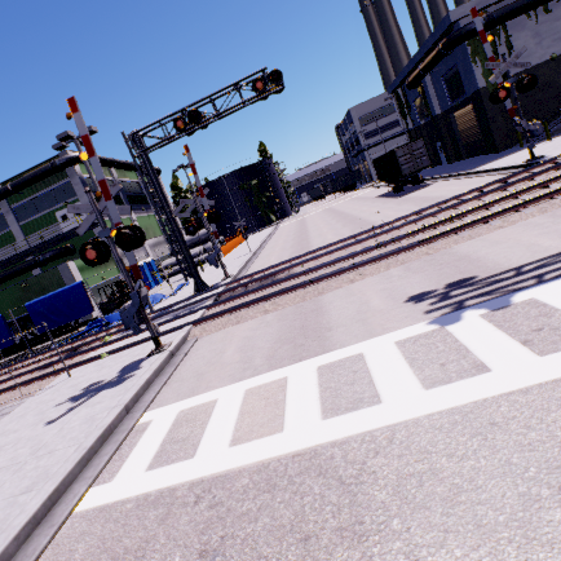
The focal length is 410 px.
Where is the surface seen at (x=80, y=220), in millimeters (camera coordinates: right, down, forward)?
(-17711, -5299, 35066)

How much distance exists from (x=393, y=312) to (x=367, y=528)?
5.54 metres

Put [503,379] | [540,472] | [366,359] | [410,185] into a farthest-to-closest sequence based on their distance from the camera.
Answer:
[410,185] > [366,359] > [503,379] > [540,472]

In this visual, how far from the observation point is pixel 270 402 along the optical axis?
678 cm

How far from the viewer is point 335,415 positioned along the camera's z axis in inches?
225

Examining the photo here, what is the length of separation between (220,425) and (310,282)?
301 inches

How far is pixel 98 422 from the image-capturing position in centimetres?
807

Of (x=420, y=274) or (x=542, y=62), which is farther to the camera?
(x=542, y=62)

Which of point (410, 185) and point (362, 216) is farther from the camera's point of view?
point (410, 185)

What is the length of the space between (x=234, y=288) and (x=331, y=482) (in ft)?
47.0

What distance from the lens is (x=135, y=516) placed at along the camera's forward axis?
5.02 metres

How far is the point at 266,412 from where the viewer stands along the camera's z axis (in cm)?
648

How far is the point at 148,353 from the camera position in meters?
12.4

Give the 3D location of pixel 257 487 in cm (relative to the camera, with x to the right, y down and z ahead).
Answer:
(-28, 242, 476)

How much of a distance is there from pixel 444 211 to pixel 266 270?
809cm

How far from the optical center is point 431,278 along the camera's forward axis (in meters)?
10.1

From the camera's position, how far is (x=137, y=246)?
11.4 metres

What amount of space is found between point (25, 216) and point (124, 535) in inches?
1664

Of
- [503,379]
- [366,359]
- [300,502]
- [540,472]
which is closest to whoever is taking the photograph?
[540,472]

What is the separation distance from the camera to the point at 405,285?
1036 centimetres

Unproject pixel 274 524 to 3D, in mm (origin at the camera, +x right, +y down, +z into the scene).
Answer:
(-71, 2452, 4124)

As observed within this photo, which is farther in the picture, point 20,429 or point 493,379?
point 20,429

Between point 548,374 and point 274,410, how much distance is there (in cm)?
358
